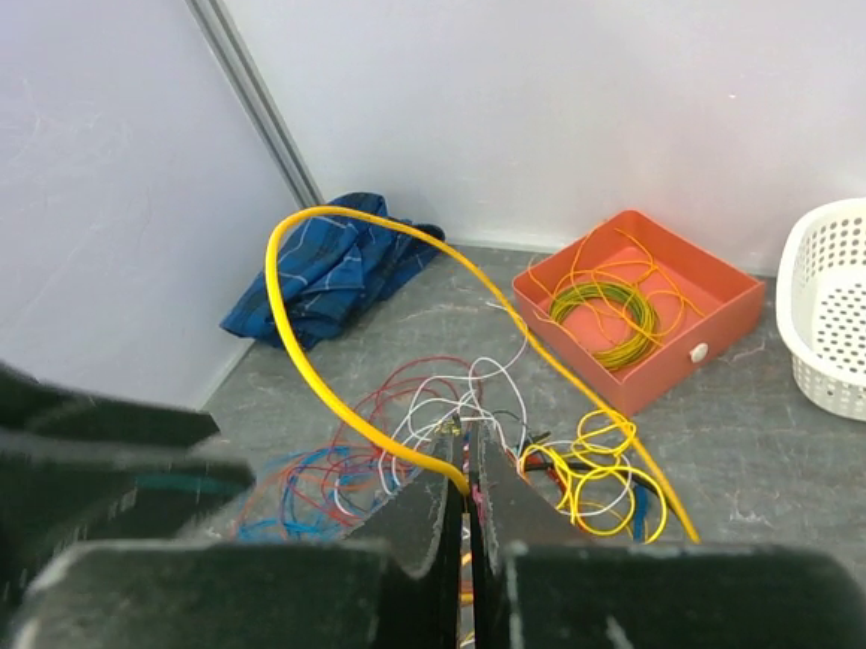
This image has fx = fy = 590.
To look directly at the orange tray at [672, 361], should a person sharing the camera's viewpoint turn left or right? right
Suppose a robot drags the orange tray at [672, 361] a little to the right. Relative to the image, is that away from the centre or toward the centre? away from the centre
